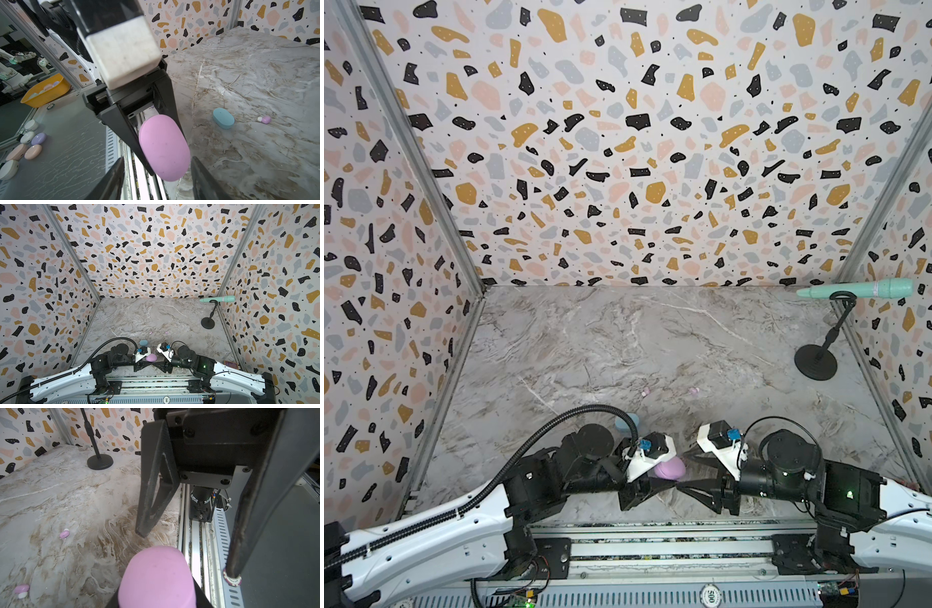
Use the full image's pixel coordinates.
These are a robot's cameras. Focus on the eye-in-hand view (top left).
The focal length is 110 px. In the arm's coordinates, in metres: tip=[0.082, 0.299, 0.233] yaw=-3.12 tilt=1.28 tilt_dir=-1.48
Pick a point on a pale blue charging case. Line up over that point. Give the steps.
Pale blue charging case: at (223, 118)
Where the gripper would land: (157, 165)
Gap right in the image ≈ 0.145 m
Gap up in the image ≈ 0.154 m
Image right, in the arm's axes = (cos(yaw), sin(yaw)) = (cos(-3.12), sin(-3.12)) = (-1.000, -0.022)
Image up, in the arm's axes = (-sin(yaw), cos(yaw)) = (0.022, -1.000)
Move = gap right * image right + gap up * image up = 0.145 * (-1.000, -0.022) + 0.154 * (0.022, -1.000) = (-0.142, -0.157) m
New position = tip + move = (0.082, 0.299) + (-0.142, -0.157) = (-0.060, 0.142) m
Length of the move = sqrt((-0.142)^2 + (-0.157)^2) = 0.212 m
Already lined up (within 0.02 m)? 0.212 >= 0.02, so no
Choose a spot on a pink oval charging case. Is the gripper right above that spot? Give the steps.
Pink oval charging case: at (163, 147)
Where the gripper would land: (157, 165)
Gap right in the image ≈ 0.007 m
Gap up in the image ≈ 0.012 m
Image right, in the arm's axes = (cos(yaw), sin(yaw)) = (cos(-3.12), sin(-3.12)) = (-1.000, -0.022)
Image up, in the arm's axes = (-sin(yaw), cos(yaw)) = (0.022, -1.000)
Move = gap right * image right + gap up * image up = 0.007 * (-1.000, -0.022) + 0.012 * (0.022, -1.000) = (-0.007, -0.012) m
New position = tip + move = (0.082, 0.299) + (-0.007, -0.012) = (0.075, 0.287) m
Length of the move = sqrt((-0.007)^2 + (-0.012)^2) = 0.014 m
Lined up (within 0.02 m)? 0.014 < 0.02, so yes
